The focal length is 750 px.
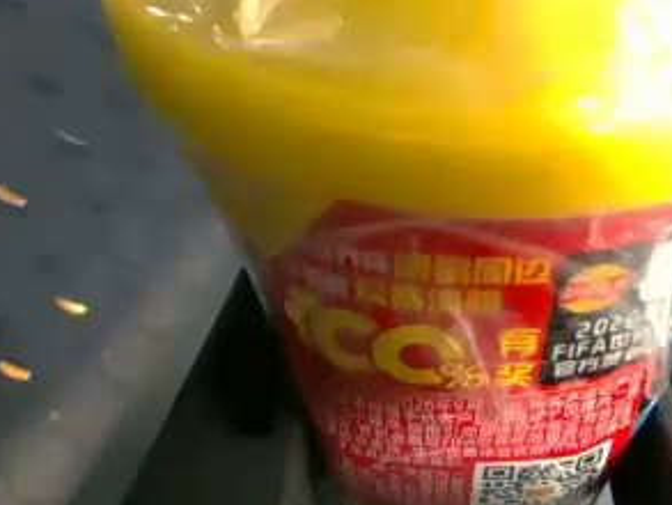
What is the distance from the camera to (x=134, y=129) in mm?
279

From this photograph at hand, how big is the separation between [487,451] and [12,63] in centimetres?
19.8

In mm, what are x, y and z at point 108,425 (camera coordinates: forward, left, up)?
(273, 79, -61)

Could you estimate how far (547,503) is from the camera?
0.083 meters

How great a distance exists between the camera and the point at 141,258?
0.295 metres

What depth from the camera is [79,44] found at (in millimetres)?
246

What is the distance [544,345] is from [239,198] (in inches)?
1.12

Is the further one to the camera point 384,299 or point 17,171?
point 17,171

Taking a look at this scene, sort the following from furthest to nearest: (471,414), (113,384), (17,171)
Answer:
1. (113,384)
2. (17,171)
3. (471,414)

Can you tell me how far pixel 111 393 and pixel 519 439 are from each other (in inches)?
9.07

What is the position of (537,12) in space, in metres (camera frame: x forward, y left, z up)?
(0.050, -0.014, 0.016)

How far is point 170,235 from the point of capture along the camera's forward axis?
0.309 m

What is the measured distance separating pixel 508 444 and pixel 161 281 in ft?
0.809

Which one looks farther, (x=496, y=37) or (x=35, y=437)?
(x=35, y=437)

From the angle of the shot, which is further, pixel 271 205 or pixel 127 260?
pixel 127 260

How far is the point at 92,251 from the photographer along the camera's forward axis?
0.893ft

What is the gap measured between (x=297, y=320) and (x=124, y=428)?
0.219 m

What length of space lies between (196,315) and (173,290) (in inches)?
0.59

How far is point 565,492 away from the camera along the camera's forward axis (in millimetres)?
82

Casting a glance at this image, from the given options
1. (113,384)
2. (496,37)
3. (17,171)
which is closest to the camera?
(496,37)

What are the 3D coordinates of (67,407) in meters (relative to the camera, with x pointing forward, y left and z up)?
(0.268, 0.091, -0.053)

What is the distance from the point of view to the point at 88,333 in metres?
0.274

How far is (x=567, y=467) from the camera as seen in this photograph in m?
0.078
